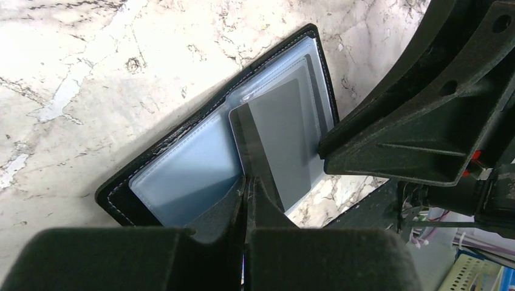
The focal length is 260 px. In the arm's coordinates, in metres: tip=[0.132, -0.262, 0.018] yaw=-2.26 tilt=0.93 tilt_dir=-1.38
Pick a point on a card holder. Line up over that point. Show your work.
Card holder: pixel (179, 177)
Going straight down, the gripper lands at: (235, 176)
Error right in the image ≈ -0.037 m
Error up in the image ≈ 0.009 m
Image right, in the arm's axes = (cos(yaw), sin(yaw)) = (cos(-2.26), sin(-2.26)) = (-0.636, -0.772)
Image up, in the arm's axes = (-sin(yaw), cos(yaw)) = (0.772, -0.636)
Move = error right * image right + error up * image up = -0.037 * (-0.636, -0.772) + 0.009 * (0.772, -0.636) = (0.030, 0.023) m
Goal = tip + move = (0.132, -0.262) + (0.030, 0.023) = (0.162, -0.239) m
Length of the move = sqrt(0.030^2 + 0.023^2) = 0.038 m
Lined up before moving (within 0.02 m)? 0.038 >= 0.02, so no
